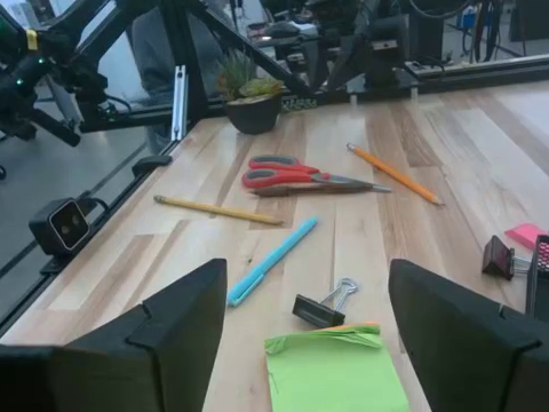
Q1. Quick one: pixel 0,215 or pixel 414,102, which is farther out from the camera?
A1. pixel 0,215

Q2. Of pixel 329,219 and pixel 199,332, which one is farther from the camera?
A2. pixel 329,219

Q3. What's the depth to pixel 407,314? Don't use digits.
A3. ninety-three millimetres

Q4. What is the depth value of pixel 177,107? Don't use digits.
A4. seven hundred seven millimetres

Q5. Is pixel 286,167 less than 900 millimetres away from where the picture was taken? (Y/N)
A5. Y

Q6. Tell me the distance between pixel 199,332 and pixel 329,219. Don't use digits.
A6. three hundred twelve millimetres

